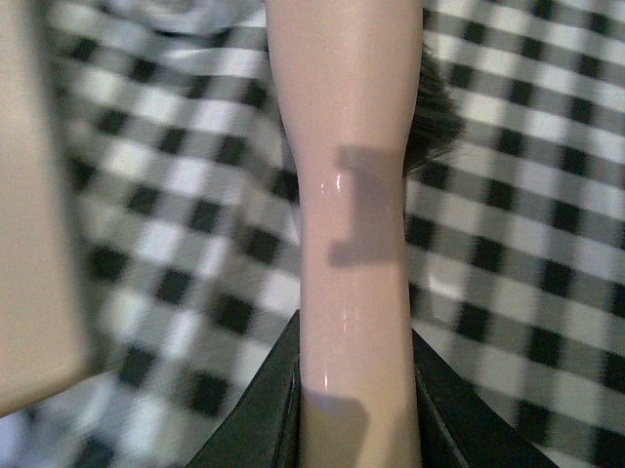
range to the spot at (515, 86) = 15 cm
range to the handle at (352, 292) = 8 cm
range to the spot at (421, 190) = 14 cm
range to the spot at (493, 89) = 15 cm
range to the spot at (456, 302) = 13 cm
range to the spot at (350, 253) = 8 cm
